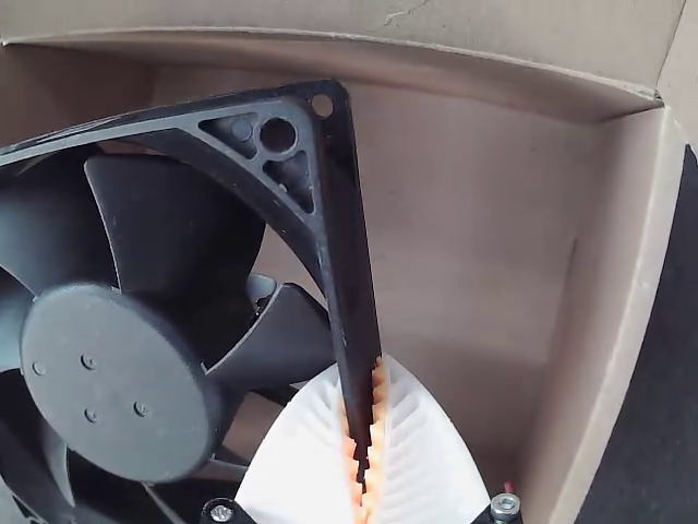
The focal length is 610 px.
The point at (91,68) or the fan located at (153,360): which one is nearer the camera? The fan located at (153,360)
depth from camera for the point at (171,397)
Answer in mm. About 121 mm
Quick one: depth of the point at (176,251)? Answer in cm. About 12.4 cm
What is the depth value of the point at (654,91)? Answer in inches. About 3.4 in
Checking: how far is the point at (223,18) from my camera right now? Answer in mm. About 107 mm
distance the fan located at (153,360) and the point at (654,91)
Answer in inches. About 4.4 in
